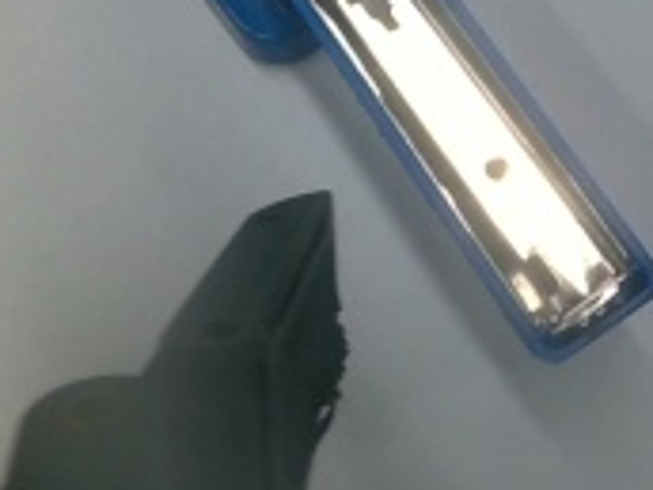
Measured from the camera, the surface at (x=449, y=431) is 0.16 meters away.
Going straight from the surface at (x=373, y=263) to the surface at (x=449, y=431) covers 0.04 meters.
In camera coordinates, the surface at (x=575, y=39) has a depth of 0.17 meters.
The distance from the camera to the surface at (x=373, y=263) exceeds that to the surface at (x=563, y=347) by 0.04 meters.
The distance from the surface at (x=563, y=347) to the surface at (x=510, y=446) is 0.04 meters.
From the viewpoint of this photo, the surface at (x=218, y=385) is 0.07 meters away.
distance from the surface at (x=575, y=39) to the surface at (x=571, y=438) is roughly 0.08 meters
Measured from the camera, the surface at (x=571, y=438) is 0.16 meters away.
